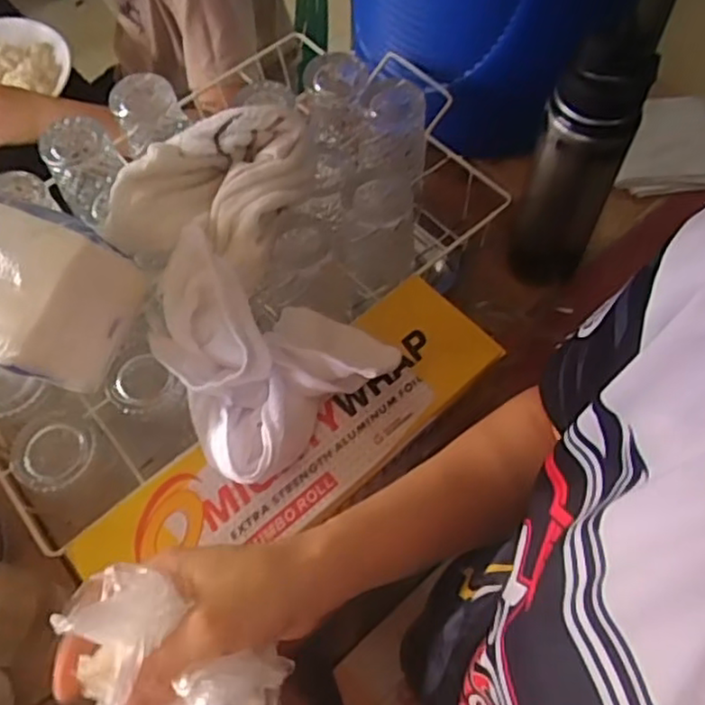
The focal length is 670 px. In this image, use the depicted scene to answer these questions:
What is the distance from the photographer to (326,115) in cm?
66.1

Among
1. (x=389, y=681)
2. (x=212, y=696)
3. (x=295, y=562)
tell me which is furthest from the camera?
(x=389, y=681)

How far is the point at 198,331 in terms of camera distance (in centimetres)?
48.9

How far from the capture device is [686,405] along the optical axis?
0.248m

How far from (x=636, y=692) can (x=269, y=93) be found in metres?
0.565

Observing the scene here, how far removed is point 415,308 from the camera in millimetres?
571

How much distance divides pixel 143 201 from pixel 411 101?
0.259 meters

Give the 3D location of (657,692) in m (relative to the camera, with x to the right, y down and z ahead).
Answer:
(0.105, 0.117, 0.231)

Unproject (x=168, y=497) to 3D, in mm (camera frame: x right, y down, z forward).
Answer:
(-139, 109, 506)

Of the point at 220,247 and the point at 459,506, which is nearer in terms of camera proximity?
the point at 459,506

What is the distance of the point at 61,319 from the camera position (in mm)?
439

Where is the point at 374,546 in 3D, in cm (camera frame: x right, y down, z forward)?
(1.2, 10.8, 37.1)

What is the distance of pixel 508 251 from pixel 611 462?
42.9 cm

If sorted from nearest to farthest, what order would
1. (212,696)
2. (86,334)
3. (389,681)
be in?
(212,696) → (86,334) → (389,681)

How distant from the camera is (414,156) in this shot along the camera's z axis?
2.081 feet

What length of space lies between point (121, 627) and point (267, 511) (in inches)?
7.20

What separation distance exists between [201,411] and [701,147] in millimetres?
637

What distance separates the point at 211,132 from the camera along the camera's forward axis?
0.527 m

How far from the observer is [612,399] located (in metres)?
0.277

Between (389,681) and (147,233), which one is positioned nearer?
(147,233)

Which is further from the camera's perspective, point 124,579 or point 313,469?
point 313,469

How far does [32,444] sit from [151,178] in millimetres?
219

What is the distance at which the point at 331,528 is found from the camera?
1.220 ft
